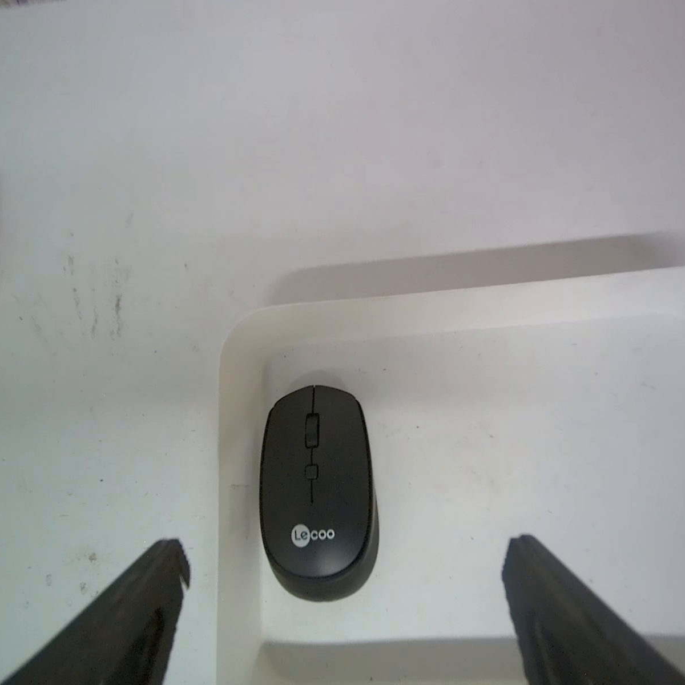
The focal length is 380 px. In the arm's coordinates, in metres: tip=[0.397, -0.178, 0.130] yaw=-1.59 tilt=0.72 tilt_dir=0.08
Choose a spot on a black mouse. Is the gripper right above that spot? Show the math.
Black mouse: pixel (317, 495)
Where the gripper would land: (365, 500)
Gap right in the image ~ -0.023 m
Gap up in the image ~ 0.002 m
Image right, in the arm's axes = (cos(yaw), sin(yaw)) = (cos(-1.59), sin(-1.59)) = (-0.019, -1.000)
Image up, in the arm's axes = (-sin(yaw), cos(yaw)) = (1.000, -0.019)
Move = gap right * image right + gap up * image up = -0.023 * (-0.019, -1.000) + 0.002 * (1.000, -0.019) = (0.002, 0.023) m
Goal = tip + move = (0.397, -0.178) + (0.002, 0.023) = (0.399, -0.155) m
Length of the move = sqrt(0.002**2 + 0.023**2) = 0.023 m
Lined up (within 0.02 m)? 0.023 >= 0.02, so no
